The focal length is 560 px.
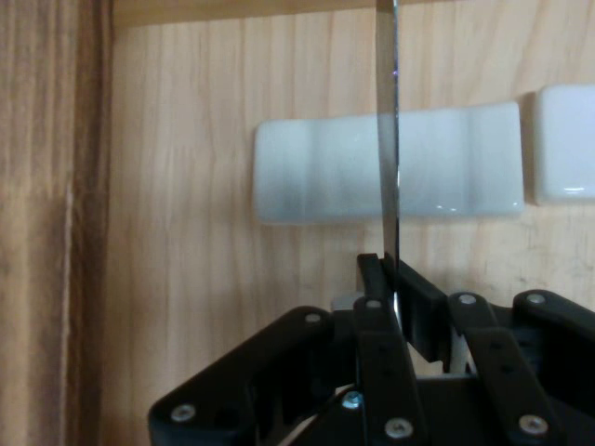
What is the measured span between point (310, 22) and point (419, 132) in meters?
0.074

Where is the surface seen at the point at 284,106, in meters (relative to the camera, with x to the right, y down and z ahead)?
(-0.006, -0.051, 0.245)

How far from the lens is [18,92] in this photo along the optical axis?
6.01 inches

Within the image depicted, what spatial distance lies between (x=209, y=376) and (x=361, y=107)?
15.1 cm

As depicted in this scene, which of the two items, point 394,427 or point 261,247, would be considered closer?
point 394,427

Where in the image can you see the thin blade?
(388, 140)

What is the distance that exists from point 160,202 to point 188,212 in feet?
0.048

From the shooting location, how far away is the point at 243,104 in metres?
0.250

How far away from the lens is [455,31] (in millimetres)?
231

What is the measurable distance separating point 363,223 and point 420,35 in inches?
3.21

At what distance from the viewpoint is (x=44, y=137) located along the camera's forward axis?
15.1 centimetres

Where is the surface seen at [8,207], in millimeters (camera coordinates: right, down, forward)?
(-77, -4, 152)

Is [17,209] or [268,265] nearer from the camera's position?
[17,209]

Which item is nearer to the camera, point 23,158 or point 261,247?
point 23,158

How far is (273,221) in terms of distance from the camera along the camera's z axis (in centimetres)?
23.0

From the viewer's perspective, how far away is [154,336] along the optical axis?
255 millimetres

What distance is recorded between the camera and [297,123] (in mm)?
229

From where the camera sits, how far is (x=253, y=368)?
121 mm
